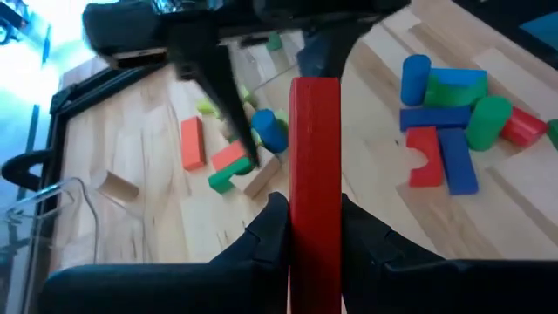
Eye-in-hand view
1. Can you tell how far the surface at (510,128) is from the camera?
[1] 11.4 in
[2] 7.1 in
1
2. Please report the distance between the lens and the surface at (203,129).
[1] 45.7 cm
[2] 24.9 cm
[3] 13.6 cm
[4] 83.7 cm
1
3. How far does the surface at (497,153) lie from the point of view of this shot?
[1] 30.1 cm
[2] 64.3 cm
1
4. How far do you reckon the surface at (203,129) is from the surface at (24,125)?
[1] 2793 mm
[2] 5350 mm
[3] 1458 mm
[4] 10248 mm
1
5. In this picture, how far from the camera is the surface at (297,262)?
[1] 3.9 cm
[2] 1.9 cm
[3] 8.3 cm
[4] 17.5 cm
3
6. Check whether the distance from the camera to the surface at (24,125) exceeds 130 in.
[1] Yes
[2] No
2
